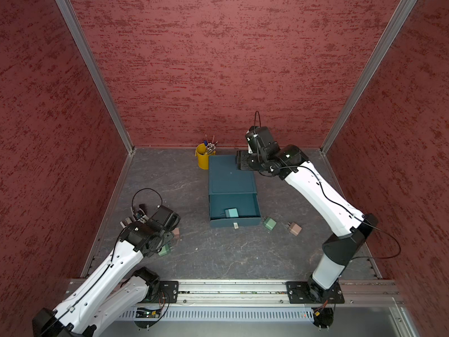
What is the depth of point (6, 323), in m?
0.543
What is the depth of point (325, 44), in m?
0.823
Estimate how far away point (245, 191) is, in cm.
77.4
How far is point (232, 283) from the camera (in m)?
0.788
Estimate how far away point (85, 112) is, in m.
0.853
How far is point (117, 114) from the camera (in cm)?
106.3
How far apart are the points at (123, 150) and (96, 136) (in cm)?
27.7
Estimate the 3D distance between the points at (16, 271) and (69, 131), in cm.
46.9
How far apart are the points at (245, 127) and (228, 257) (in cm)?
68.7
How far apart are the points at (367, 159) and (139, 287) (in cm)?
103.4
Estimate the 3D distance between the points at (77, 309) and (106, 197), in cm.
69.8
